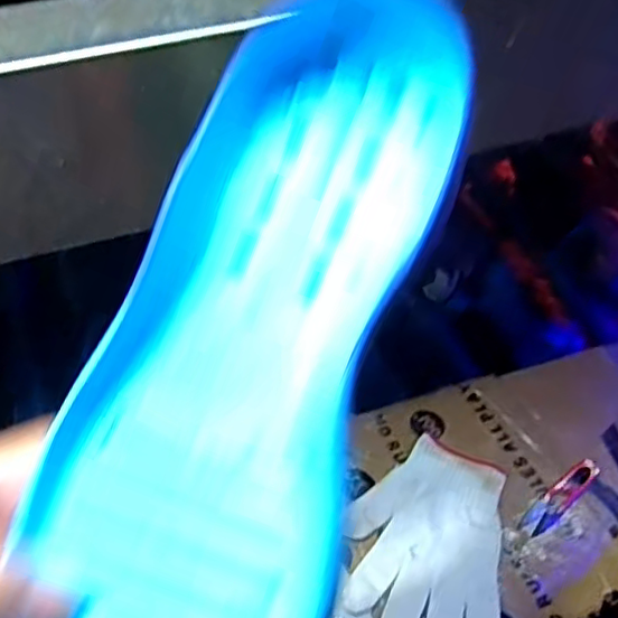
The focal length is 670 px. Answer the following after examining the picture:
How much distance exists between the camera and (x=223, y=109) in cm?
19.5

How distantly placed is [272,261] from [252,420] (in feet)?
0.153

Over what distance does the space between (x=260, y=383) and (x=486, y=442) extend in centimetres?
52.5

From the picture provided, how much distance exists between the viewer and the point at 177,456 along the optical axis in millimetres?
185

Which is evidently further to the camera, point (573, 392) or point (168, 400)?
point (573, 392)

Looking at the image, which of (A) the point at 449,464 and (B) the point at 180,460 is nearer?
(B) the point at 180,460

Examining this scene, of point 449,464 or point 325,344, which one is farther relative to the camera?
point 449,464

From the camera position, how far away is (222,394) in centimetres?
19.0

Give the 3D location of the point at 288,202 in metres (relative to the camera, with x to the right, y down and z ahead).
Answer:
(-0.007, -0.030, 0.205)

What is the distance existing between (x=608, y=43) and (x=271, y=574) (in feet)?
1.139

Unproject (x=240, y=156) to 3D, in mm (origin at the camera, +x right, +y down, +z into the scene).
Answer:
(-22, -43, 206)

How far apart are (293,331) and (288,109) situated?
68 mm

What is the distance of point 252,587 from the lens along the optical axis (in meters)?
0.169

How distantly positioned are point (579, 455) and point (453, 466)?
12.7 centimetres

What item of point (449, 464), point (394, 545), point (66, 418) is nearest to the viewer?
point (66, 418)

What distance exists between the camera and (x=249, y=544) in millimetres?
175

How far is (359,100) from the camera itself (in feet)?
0.701

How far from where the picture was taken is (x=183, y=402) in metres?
0.190

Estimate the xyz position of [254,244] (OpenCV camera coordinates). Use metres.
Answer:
(-0.017, -0.017, 0.200)

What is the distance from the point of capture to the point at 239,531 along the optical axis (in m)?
0.177

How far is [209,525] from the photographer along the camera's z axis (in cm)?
17.8

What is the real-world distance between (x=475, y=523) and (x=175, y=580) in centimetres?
48.3

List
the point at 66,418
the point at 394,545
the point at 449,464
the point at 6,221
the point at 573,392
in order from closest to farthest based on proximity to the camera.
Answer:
the point at 66,418 → the point at 6,221 → the point at 394,545 → the point at 449,464 → the point at 573,392
